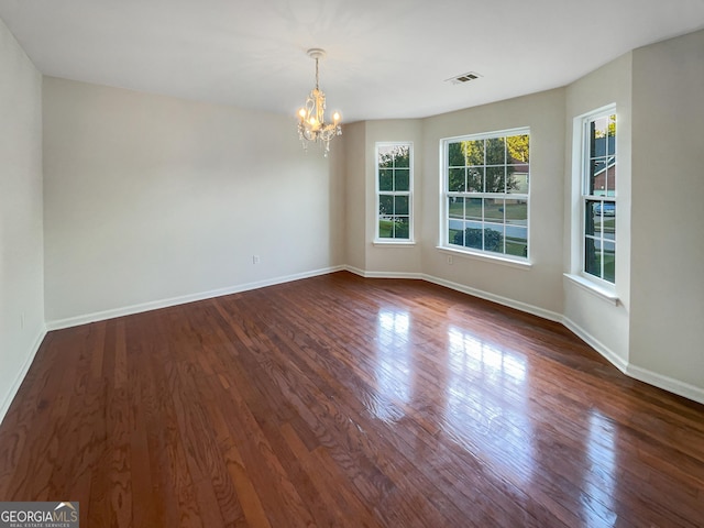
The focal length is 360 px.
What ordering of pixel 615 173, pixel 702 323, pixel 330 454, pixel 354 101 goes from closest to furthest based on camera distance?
pixel 330 454
pixel 702 323
pixel 615 173
pixel 354 101

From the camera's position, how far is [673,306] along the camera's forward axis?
2699 mm

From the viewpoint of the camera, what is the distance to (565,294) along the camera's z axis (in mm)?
4000

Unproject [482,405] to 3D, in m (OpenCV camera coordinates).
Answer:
(0.91, 0.98, 2.51)

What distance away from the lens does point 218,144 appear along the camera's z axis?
488cm

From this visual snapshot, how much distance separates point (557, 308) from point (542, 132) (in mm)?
2017

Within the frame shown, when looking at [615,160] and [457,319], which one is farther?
[457,319]

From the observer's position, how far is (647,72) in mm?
2730

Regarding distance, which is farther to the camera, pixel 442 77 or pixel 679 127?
pixel 442 77

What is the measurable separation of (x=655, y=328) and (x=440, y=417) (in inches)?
74.3

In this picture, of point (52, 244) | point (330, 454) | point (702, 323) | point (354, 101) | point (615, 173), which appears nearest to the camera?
point (330, 454)

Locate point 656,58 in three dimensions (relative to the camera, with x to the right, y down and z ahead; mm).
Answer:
(2264, -1527, 2686)

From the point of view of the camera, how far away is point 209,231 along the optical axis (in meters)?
4.93

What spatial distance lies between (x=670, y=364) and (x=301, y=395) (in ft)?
9.10

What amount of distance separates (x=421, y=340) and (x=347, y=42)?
2721mm

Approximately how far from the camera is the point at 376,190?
6.02 meters

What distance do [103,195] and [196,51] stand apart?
6.93ft

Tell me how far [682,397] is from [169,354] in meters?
4.13

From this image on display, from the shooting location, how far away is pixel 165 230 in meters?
4.56

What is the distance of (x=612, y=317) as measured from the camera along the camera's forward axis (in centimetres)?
315

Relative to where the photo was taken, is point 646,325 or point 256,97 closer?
point 646,325

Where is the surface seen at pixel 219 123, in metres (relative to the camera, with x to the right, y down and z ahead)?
(-1.78, -1.88, 4.85)

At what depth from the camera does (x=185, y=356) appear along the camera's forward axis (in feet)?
10.7
